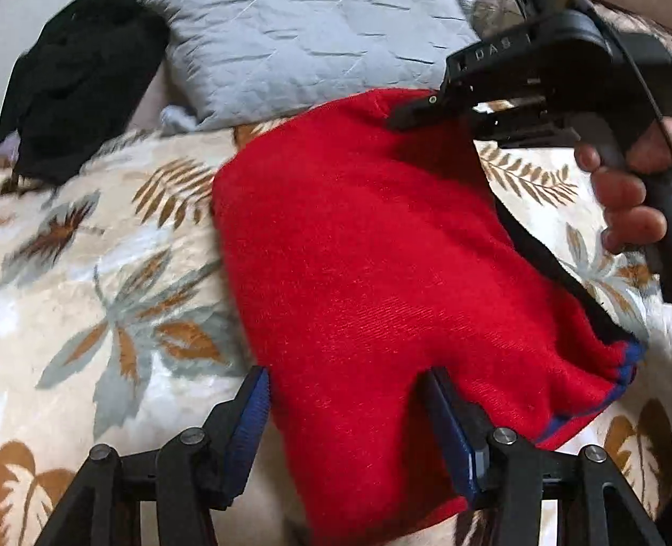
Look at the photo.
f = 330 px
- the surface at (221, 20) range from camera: 33.5 cm
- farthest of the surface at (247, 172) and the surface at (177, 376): The surface at (247, 172)
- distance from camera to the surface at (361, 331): 12.0 cm
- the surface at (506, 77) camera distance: 12.3 cm
